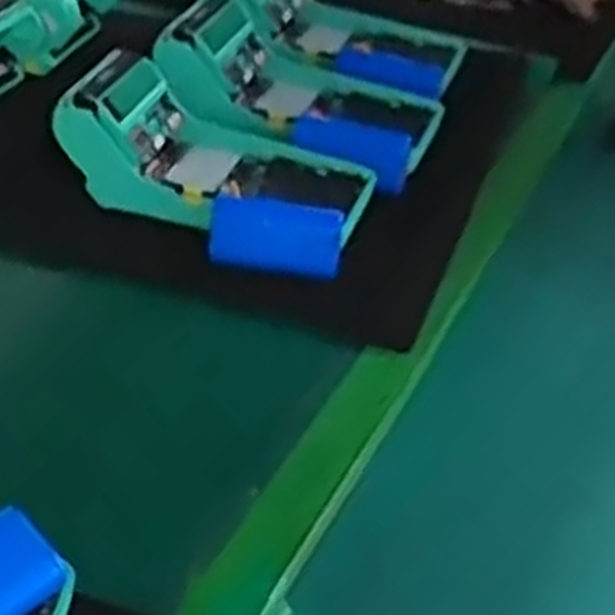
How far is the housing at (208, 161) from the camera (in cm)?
62.5
